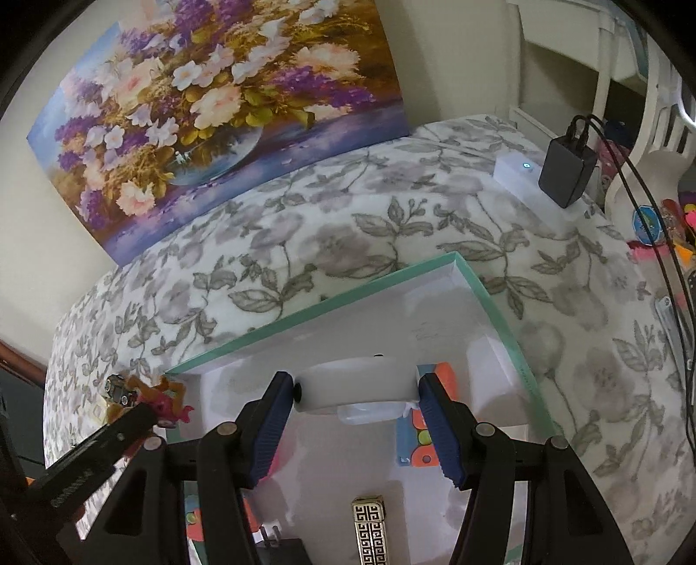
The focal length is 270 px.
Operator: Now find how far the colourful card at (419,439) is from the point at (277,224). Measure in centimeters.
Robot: roughly 27 centimeters
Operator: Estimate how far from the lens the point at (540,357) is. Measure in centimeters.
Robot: Depth: 17 centimeters.
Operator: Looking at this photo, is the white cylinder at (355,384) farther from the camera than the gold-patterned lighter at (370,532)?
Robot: no
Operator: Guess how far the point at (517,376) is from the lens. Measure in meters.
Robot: Approximately 0.16 meters.
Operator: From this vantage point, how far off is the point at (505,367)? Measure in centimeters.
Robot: The depth is 17 centimeters.
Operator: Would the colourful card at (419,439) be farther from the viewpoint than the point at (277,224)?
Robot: no
